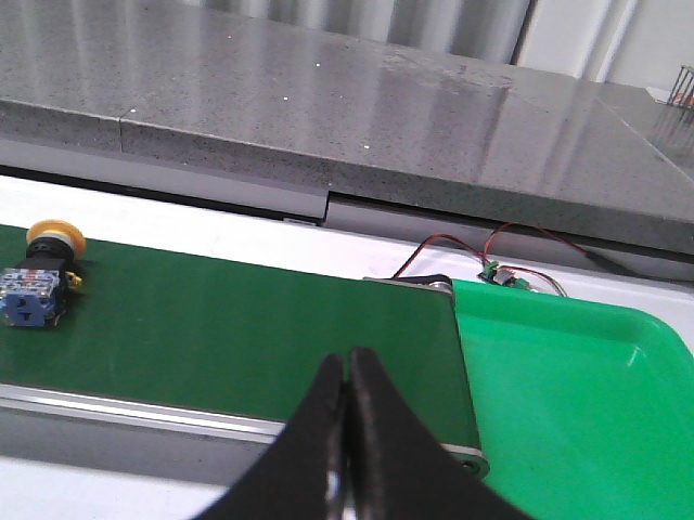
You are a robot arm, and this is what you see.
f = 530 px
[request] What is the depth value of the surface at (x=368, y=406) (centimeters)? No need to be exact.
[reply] The surface at (x=368, y=406) sits about 9cm away.
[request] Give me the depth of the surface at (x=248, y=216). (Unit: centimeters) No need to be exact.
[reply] Approximately 63cm.
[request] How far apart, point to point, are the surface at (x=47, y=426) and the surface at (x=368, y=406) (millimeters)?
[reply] 314mm
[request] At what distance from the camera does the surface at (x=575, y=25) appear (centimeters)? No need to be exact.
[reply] About 108cm.
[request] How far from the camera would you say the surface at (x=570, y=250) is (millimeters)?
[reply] Roughly 635mm.
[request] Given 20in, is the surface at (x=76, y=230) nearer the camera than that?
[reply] Yes.
